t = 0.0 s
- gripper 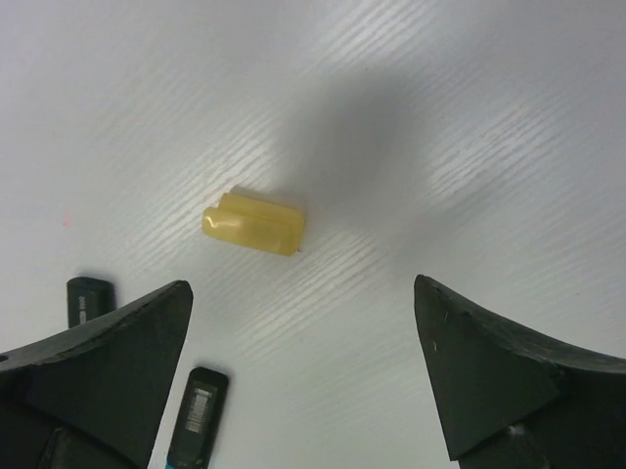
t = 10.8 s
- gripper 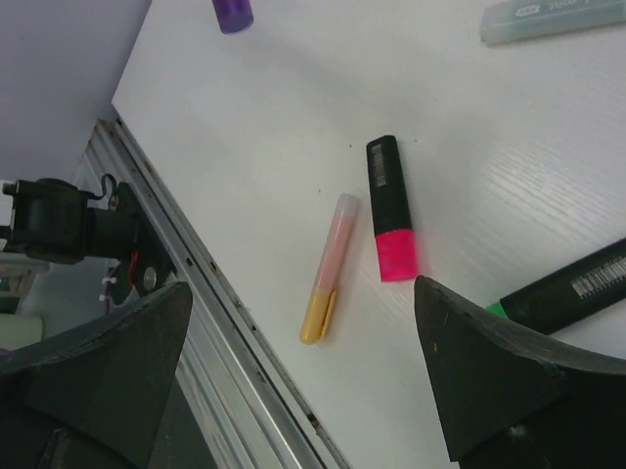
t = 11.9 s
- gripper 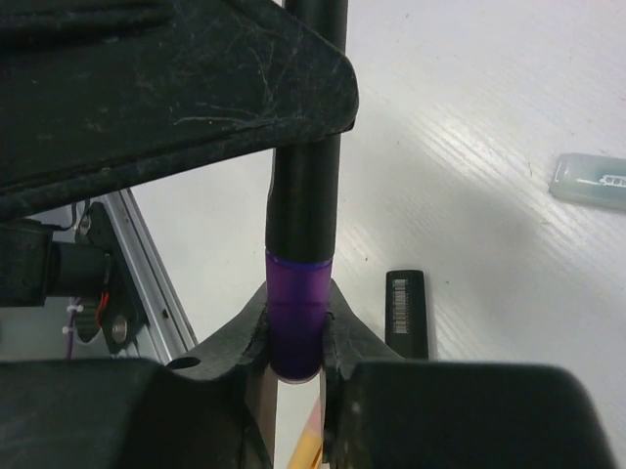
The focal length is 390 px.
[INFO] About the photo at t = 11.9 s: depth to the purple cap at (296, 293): 9.7 centimeters
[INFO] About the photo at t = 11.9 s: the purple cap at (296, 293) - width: 1.5 centimeters
